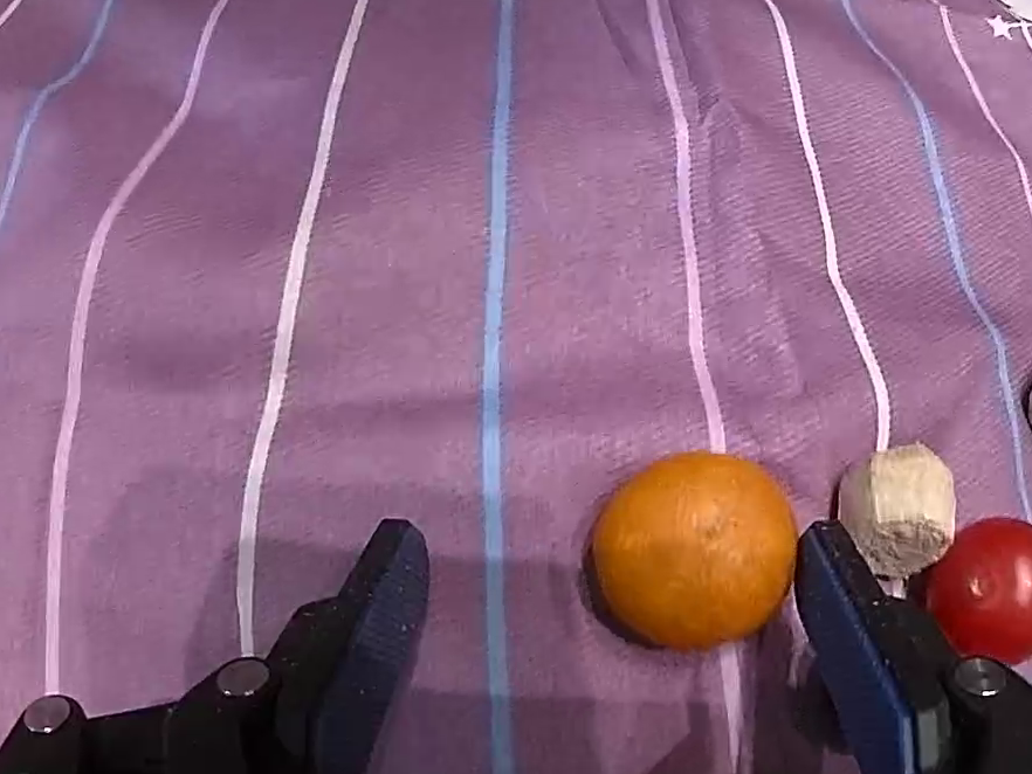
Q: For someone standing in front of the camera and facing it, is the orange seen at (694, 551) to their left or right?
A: Left.
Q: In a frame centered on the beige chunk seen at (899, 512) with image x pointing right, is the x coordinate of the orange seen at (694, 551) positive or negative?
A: Negative.
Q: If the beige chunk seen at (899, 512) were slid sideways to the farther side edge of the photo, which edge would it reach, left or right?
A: Left.
